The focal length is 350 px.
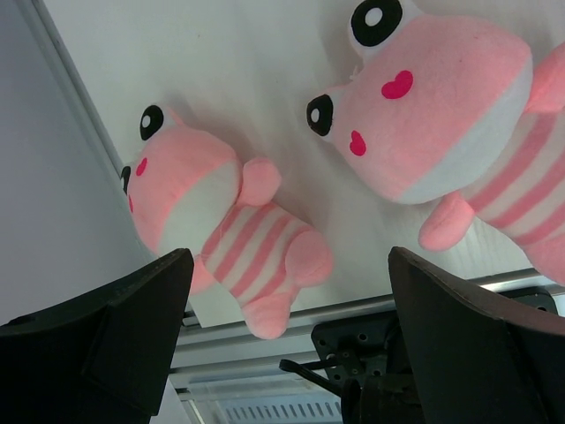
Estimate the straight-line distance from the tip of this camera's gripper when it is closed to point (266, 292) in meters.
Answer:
0.124

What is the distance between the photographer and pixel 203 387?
40.9 cm

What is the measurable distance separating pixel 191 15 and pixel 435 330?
0.291m

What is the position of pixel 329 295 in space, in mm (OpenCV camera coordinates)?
(40, 77, 322)

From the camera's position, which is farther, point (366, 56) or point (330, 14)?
point (330, 14)

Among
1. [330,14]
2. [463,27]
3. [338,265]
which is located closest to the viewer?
[463,27]

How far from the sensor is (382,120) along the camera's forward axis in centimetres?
18.2

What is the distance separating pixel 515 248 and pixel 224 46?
277 millimetres

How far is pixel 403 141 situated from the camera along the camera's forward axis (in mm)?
180

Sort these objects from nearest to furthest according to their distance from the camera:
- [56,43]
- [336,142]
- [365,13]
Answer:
[365,13]
[336,142]
[56,43]

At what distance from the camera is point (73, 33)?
318 millimetres

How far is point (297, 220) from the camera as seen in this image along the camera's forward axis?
26.6 centimetres

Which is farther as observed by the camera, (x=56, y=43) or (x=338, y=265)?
(x=56, y=43)

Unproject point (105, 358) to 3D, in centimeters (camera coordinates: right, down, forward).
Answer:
(-4.3, 3.5, 8.2)

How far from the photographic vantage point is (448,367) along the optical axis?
9.2 cm

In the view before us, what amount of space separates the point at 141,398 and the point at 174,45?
0.916ft

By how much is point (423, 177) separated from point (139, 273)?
15.1cm

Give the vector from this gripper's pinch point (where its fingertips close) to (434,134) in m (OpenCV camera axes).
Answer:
(0.073, -0.058, 0.023)

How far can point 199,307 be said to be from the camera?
377 millimetres

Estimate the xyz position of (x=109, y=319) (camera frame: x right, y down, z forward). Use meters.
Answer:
(-0.043, 0.026, 0.084)

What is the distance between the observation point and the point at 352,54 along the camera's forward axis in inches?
9.88

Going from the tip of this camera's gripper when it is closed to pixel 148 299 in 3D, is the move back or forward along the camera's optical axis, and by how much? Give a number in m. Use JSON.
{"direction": "back", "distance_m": 0.044}

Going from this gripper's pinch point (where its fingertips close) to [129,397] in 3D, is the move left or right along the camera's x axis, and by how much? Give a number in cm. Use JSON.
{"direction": "left", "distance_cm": 4.4}

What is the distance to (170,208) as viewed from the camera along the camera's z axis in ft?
0.789

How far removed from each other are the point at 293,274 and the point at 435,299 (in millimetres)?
145

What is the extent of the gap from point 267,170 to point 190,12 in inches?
5.86

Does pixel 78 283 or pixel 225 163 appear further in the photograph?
pixel 78 283
